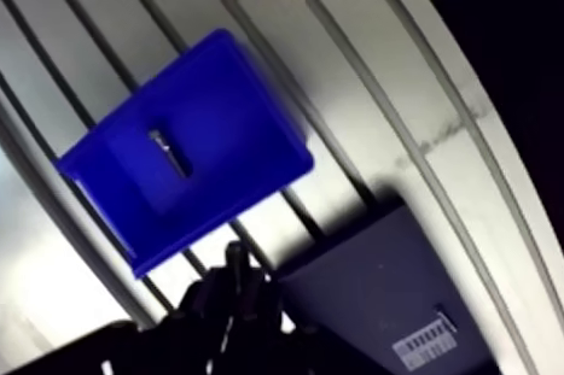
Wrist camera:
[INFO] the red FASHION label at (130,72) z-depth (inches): Not in view
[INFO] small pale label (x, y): (426,340)
